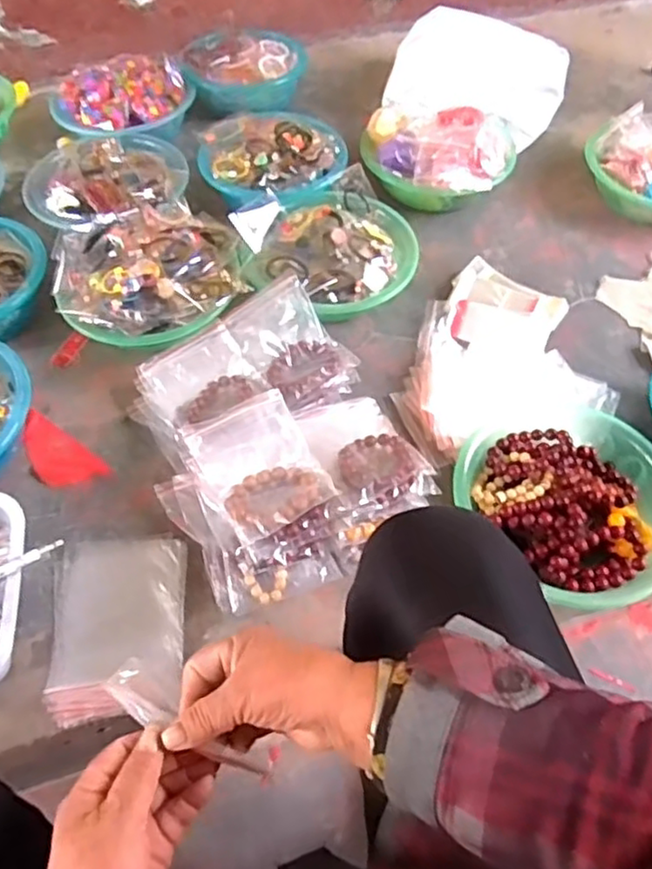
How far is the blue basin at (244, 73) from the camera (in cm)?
121.2
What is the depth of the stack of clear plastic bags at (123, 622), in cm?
69.1
